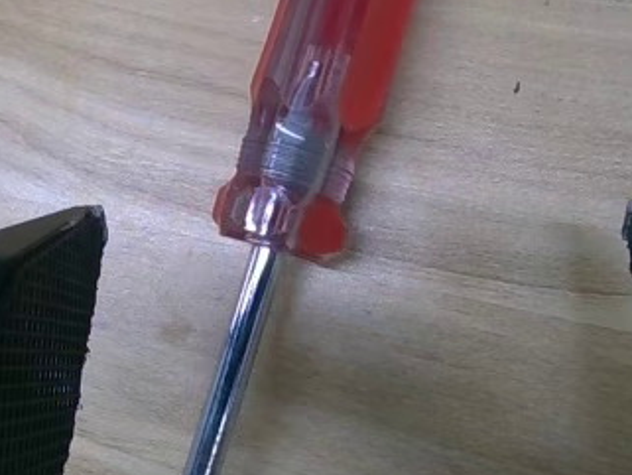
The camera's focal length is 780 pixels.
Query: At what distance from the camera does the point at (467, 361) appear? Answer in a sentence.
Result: The camera sees the point at (467, 361) at a depth of 5.2 inches.
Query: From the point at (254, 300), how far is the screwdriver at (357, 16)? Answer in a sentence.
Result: A straight line from the point at (254, 300) to the screwdriver at (357, 16) would be 2.0 inches long.
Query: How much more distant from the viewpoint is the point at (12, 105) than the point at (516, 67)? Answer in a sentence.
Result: From the viewpoint, the point at (12, 105) is farther than the point at (516, 67) by approximately 0.8 inches.
